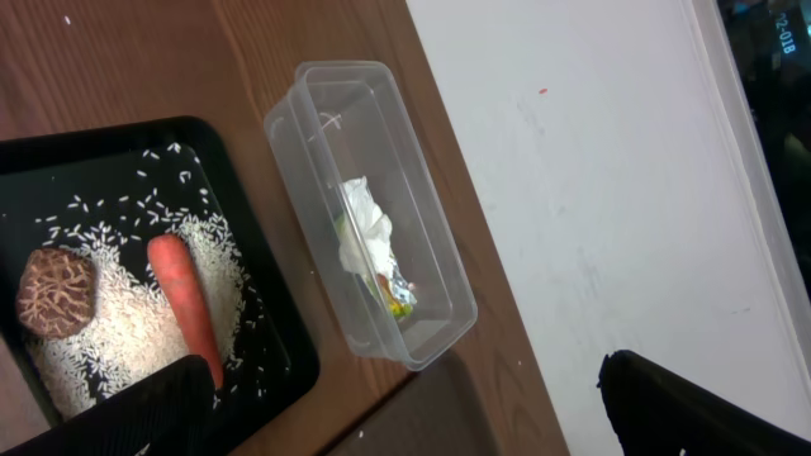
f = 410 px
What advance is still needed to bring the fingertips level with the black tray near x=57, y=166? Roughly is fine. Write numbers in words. two hundred thirty-five millimetres
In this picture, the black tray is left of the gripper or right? left
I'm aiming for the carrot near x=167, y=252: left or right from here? left
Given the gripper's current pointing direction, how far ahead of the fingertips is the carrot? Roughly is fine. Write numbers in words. two hundred twenty-one millimetres
